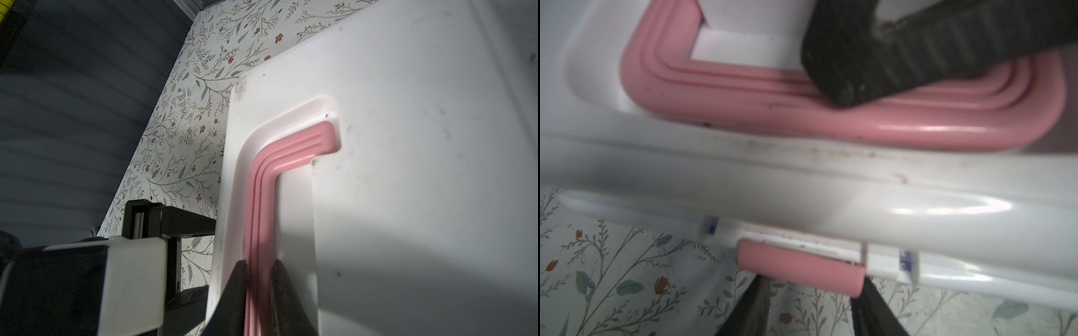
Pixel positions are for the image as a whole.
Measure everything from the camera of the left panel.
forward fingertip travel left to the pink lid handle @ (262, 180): 2.9 cm.
